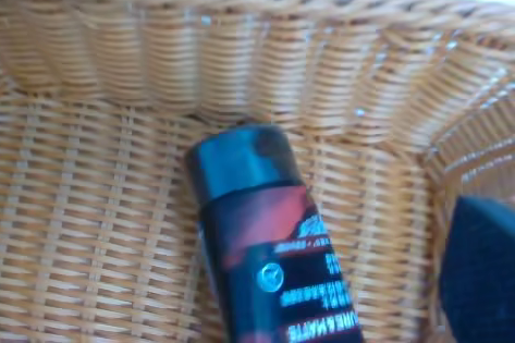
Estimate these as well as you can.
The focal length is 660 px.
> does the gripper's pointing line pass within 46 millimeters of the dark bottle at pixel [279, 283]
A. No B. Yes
A
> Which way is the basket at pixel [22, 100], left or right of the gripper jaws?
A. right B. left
B
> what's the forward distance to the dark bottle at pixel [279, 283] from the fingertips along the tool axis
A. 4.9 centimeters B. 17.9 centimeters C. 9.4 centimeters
C
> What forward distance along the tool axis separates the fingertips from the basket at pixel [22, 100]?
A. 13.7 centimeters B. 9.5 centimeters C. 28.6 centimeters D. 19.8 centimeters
D
